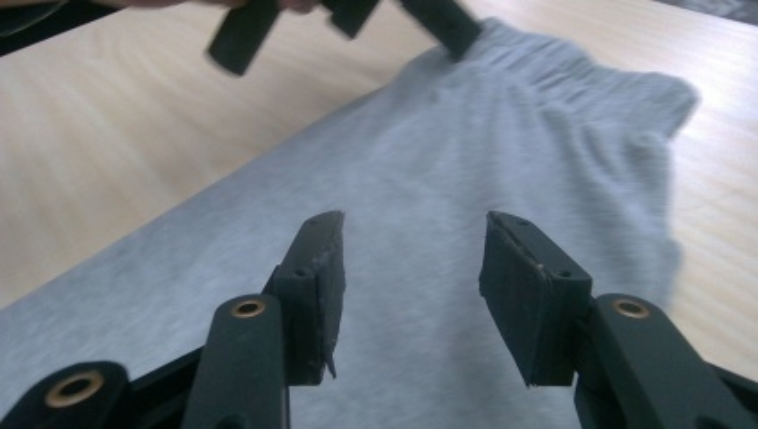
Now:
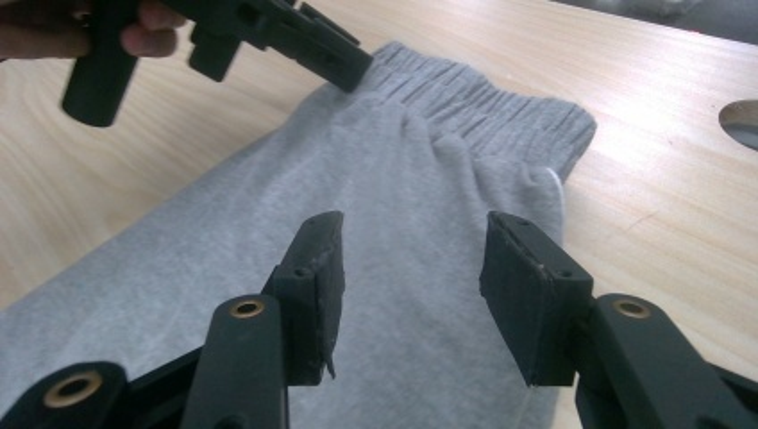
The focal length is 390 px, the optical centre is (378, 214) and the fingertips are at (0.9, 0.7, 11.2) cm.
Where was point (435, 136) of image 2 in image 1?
[540, 102]
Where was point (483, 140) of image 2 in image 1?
[587, 107]
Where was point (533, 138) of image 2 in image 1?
[638, 107]
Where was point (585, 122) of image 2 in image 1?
[687, 96]
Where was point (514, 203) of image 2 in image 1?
[623, 162]
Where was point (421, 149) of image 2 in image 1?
[527, 112]
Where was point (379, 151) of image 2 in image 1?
[485, 112]
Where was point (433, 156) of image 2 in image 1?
[539, 119]
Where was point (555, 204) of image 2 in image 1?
[665, 163]
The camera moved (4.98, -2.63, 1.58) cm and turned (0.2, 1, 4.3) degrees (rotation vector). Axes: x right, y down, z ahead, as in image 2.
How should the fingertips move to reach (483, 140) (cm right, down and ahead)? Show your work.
Match in image 1: (587, 107)
Lens distortion: small
Corrected for the turn = (587, 107) rotated by (-0.2, -1, -4.3) degrees = (570, 94)
Shift in x = 570 - 483 = 87 px
Pixels from centre = 570 - 378 = 192 px
Depth = (focal length * move right - pixels from centre * move ahead) / shift = (390 * 4.98 - 192 * 1.58) / 87 = (1942.2 - 303.36) / 87 = 1638.84 / 87 = 18.8 cm
Right of the camera = (x - centre x) * depth / focal length = (483 - 378) * 18.8 / 390 = 5.1 cm
Down from the camera = (y - centre y) * depth / focal length = (140 - 214) * 18.8 / 390 = -3.6 cm
Offset = (right, down, depth) - fingertips = (5.1, -3.6, 18.8) - (0.9, 0.7, 11.2) = (4.2, -4.3, 7.6) cm
Between the fingers? no
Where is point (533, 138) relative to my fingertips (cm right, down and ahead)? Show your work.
Match in image 1: (638, 107)
Lens distortion: small
Corrected for the turn = (638, 107) rotated by (-0.2, -1, -4.3) degrees = (619, 91)
Shift in x = 619 - 533 = 86 px
Pixels from centre = 619 - 378 = 241 px
Depth = (focal length * move right - pixels from centre * move ahead) / shift = (390 * 4.98 - 241 * 1.58) / 86 = (1942.2 - 380.78) / 86 = 1561.42 / 86 = 18.2 cm
Right of the camera = (x - centre x) * depth / focal length = (533 - 378) * 18.2 / 390 = 7.2 cm
Down from the camera = (y - centre y) * depth / focal length = (138 - 214) * 18.2 / 390 = -3.5 cm
Offset = (right, down, depth) - fingertips = (7.2, -3.5, 18.2) - (0.9, 0.7, 11.2) = (6.3, -4.2, 7.0) cm
Between the fingers? no
